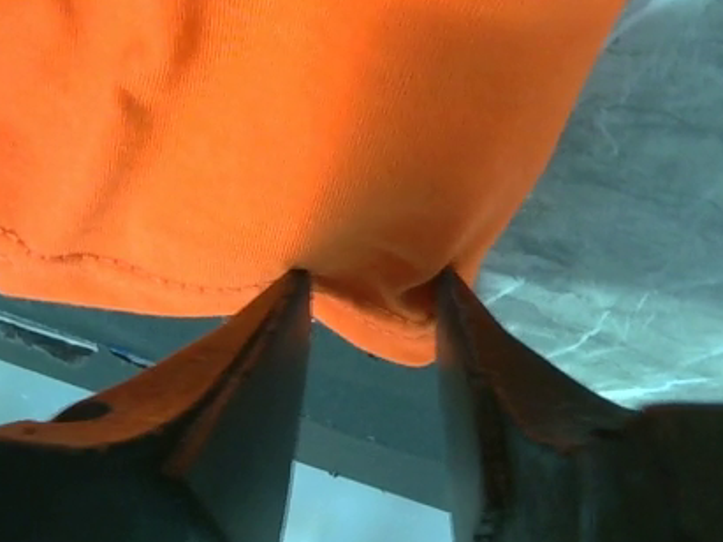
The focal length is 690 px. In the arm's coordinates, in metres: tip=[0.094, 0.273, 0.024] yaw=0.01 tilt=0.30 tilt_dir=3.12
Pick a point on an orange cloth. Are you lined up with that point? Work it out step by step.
Orange cloth: pixel (227, 34)
Spot straight below the gripper: (371, 284)
Error right in the picture: about -0.021 m
Error up in the picture: about 0.061 m
Picture right, in the arm's axes = (cos(yaw), sin(yaw)) = (cos(0.01), sin(0.01)) = (1.000, 0.010)
Picture up, in the arm's axes = (-sin(yaw), cos(yaw)) = (-0.010, 1.000)
Move = error right * picture right + error up * picture up = -0.021 * (1.000, 0.010) + 0.061 * (-0.010, 1.000) = (-0.022, 0.061) m
Goal = tip + move = (0.094, 0.273) + (-0.022, 0.061) = (0.072, 0.334) m
Distance to move = sqrt((-0.022)^2 + 0.061^2) = 0.065 m
Lined up (within 0.02 m)? 0.065 >= 0.02, so no
